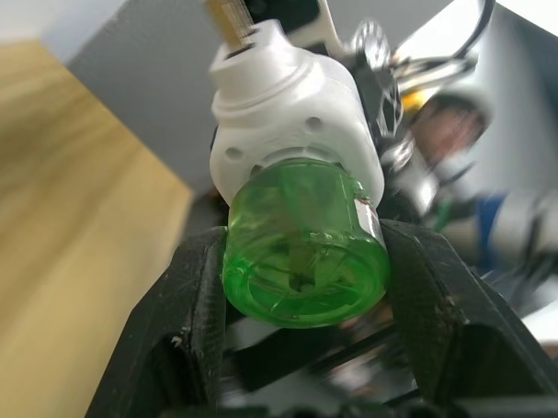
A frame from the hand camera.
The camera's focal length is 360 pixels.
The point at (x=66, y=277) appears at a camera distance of 34.9 cm.
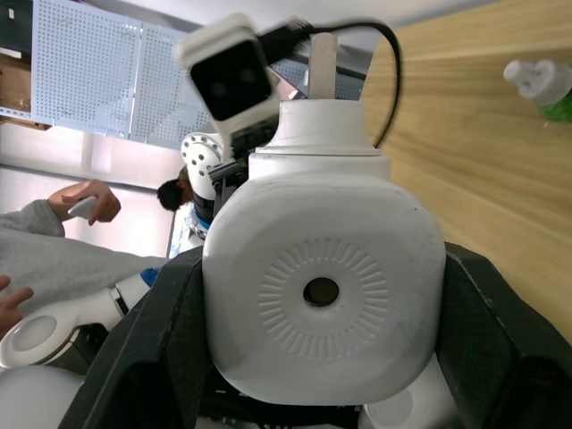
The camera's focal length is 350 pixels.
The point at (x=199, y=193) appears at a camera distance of 35.9 cm.
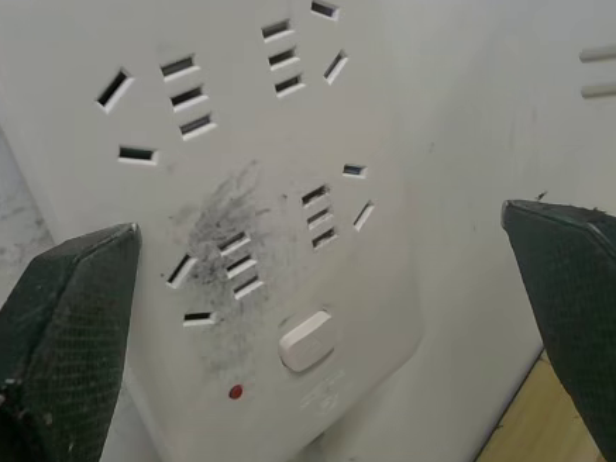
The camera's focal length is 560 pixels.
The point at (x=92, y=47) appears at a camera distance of 9.2 cm.
